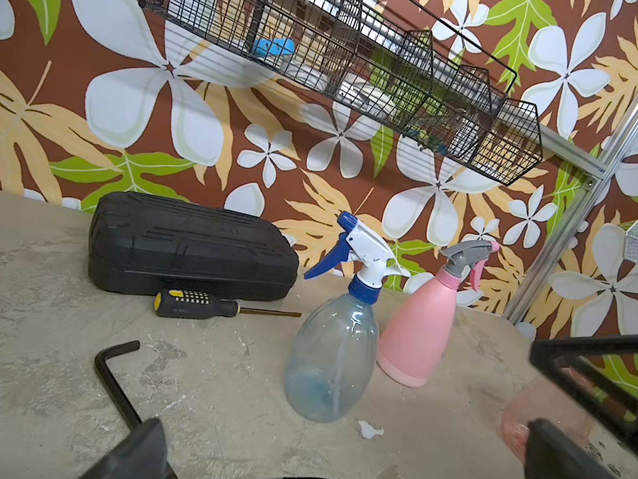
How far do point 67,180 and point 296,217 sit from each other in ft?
1.14

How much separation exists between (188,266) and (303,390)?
7.38 inches

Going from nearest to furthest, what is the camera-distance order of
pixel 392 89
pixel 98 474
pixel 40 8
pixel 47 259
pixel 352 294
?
pixel 98 474
pixel 352 294
pixel 47 259
pixel 40 8
pixel 392 89

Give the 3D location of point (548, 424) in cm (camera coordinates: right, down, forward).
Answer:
(5.3, 4.0, 8.0)

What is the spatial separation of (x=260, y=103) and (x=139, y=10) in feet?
0.60

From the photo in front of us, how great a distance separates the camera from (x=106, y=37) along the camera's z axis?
49.5 centimetres

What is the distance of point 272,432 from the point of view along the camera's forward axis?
0.34m

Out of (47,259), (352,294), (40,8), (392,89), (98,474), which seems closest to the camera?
(98,474)

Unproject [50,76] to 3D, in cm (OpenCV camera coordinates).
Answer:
(-34.8, -20.0, 50.0)

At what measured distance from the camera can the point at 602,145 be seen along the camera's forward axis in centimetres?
76.2

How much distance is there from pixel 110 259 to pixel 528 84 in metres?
0.73

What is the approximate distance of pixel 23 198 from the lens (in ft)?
1.69

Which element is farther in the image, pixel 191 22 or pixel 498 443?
pixel 191 22

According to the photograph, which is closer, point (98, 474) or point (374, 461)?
point (98, 474)

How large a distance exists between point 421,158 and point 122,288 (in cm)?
52.6

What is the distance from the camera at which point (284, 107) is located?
22.94 inches

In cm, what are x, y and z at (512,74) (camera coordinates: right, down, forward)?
(36.0, -28.6, 64.0)

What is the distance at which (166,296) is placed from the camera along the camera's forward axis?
40.5 cm

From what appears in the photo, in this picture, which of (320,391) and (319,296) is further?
(319,296)

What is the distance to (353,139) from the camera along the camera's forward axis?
2.073ft

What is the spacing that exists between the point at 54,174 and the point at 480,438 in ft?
2.21

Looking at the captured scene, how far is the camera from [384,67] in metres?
0.58

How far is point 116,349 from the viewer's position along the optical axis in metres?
0.35
